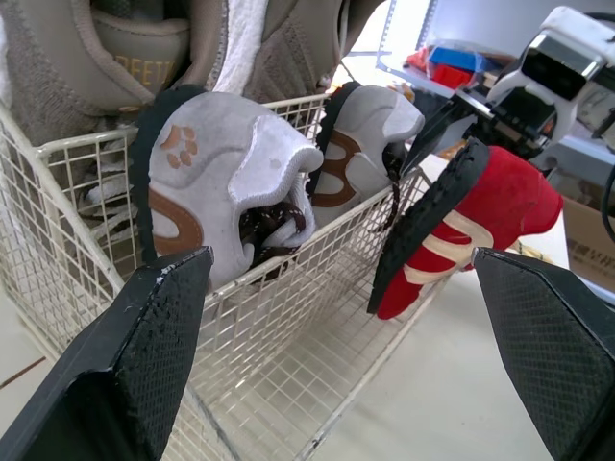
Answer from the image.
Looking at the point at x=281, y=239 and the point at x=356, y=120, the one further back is the point at x=356, y=120.
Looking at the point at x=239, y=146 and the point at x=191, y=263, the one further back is the point at x=239, y=146.
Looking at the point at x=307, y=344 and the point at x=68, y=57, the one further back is the point at x=307, y=344.
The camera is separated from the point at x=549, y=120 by 27 centimeters.
